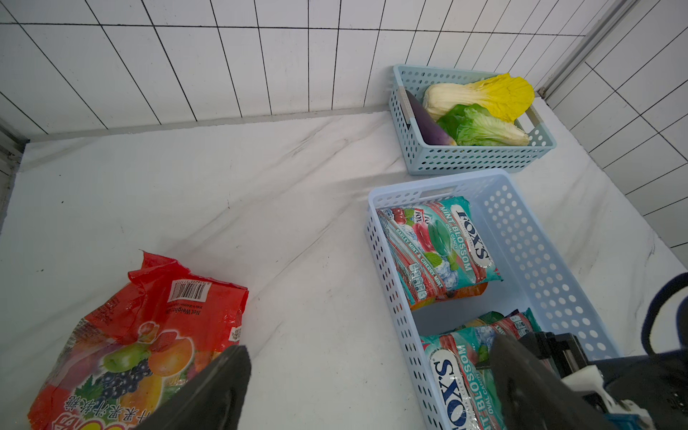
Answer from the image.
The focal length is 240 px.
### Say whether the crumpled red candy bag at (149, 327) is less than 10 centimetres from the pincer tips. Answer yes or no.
No.

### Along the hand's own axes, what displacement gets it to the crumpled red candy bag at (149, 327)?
Left 21.4 centimetres; down 12.1 centimetres; forward 11.2 centimetres.

